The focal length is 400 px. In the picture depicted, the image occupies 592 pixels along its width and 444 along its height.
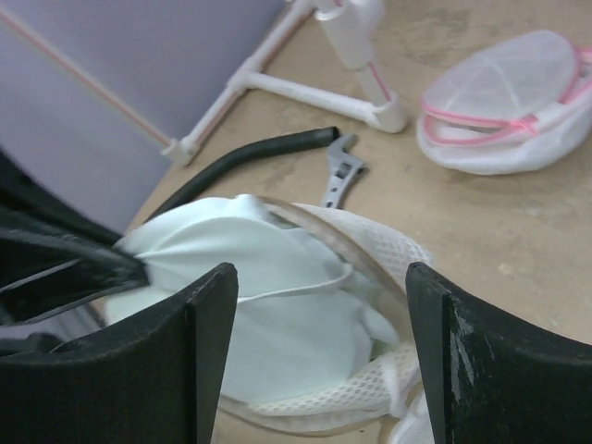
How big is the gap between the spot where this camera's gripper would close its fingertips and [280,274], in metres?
0.057

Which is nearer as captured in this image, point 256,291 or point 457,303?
point 457,303

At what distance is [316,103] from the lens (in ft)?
1.899

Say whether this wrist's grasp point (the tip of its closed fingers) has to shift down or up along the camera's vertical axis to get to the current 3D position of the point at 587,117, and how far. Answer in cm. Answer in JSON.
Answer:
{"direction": "up", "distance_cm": 10.8}

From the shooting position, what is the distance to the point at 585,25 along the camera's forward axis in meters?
0.408

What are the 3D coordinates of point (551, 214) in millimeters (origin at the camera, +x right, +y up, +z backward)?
(225, 7, -336)

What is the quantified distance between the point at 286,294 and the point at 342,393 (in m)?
0.073

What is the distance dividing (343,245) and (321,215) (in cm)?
2.1

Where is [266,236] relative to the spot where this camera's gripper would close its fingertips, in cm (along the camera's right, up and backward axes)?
(-2.3, 1.1, -4.9)

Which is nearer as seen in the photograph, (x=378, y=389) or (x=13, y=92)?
(x=378, y=389)

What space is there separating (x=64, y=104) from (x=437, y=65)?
0.580 metres

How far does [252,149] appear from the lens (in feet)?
1.963

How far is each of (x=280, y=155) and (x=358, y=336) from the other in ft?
1.352

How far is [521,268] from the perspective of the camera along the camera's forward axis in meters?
0.329

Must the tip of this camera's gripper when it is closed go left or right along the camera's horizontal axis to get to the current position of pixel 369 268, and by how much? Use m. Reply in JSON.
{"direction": "right", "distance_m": 0.029}

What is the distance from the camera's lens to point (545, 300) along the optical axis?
30.7 cm

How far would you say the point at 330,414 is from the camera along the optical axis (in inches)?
9.17

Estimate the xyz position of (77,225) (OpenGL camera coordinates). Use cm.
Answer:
(-11.4, -0.2, -21.7)

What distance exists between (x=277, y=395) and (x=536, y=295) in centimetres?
22.5

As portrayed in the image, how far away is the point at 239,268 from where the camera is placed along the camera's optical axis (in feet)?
0.671

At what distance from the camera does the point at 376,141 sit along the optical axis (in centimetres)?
49.8

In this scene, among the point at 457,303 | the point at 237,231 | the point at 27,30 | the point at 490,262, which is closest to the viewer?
the point at 457,303

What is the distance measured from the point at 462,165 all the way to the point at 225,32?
635 mm

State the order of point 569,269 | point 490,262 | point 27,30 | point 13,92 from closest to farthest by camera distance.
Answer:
point 569,269, point 490,262, point 27,30, point 13,92

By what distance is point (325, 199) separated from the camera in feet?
1.597

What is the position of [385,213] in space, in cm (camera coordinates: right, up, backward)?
(9.9, 1.0, -43.7)

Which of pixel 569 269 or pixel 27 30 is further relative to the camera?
pixel 27 30
